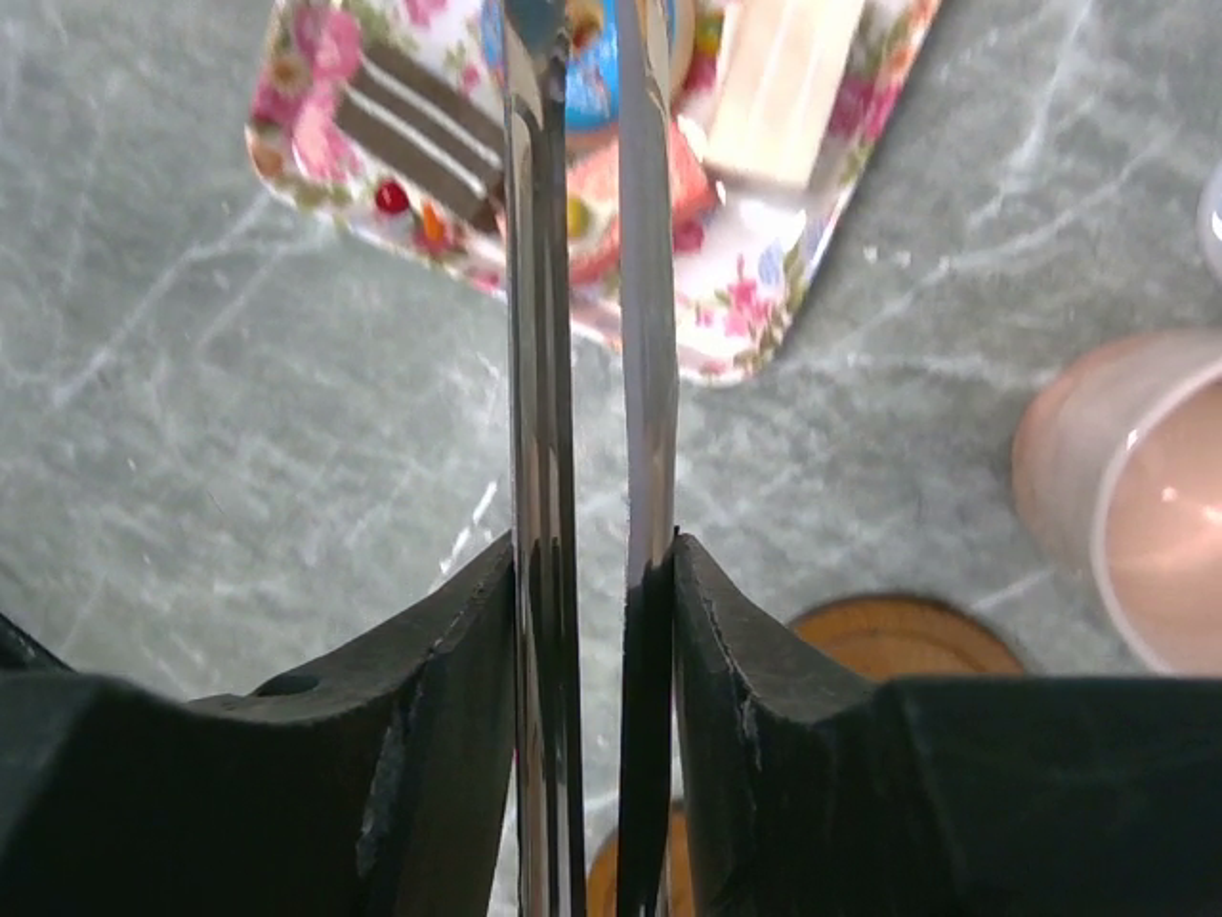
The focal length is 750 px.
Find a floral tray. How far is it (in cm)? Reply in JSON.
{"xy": [749, 258], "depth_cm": 25.8}
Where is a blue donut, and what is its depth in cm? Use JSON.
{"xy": [592, 86], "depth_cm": 22.9}
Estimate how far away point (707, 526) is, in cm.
28.2
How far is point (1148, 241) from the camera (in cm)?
23.3
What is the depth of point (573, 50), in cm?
23.0
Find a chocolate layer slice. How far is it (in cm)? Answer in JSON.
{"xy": [405, 115], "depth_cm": 25.1}
